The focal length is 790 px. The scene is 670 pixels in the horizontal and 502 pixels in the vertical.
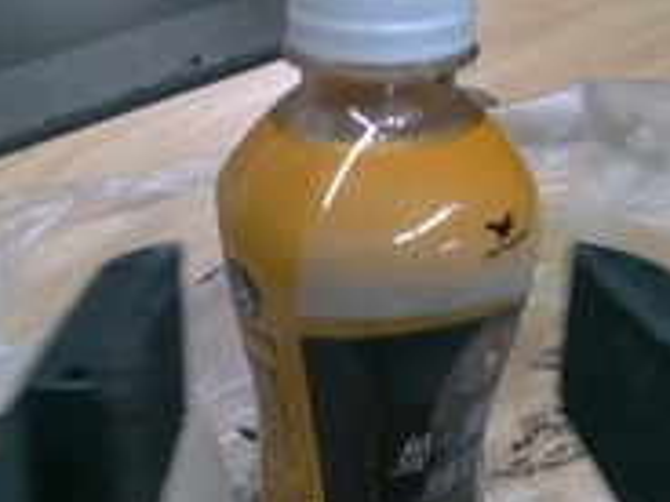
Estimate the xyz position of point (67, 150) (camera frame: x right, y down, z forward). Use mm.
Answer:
(-122, -46, 354)

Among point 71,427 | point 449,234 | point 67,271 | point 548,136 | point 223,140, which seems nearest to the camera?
point 71,427

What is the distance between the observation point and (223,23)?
1.611 meters

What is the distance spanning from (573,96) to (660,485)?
0.170 m

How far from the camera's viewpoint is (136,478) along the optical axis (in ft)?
0.249

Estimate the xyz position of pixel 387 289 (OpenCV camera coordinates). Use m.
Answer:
(0.006, 0.004, 0.089)

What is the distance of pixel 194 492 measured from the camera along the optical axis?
0.159m

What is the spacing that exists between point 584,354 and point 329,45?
48mm

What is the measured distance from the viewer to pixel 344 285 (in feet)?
0.290

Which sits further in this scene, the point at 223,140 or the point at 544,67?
the point at 544,67

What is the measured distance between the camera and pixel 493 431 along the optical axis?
0.245 metres

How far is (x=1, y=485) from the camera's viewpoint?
6.0cm

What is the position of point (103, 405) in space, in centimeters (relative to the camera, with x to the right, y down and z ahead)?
(-2.1, 1.4, 7.0)

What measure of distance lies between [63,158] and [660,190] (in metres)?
0.248

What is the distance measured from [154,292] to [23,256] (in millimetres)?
120

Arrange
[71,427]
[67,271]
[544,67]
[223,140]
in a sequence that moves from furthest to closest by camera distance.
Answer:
[544,67], [223,140], [67,271], [71,427]

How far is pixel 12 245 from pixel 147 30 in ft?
4.875

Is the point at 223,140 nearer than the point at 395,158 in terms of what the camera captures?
No

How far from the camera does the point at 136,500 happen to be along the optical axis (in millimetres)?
76

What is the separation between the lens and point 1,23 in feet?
5.196

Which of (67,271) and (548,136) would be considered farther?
(548,136)

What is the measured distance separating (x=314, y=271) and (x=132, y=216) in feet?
0.415

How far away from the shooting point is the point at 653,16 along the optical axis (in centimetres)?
45.5
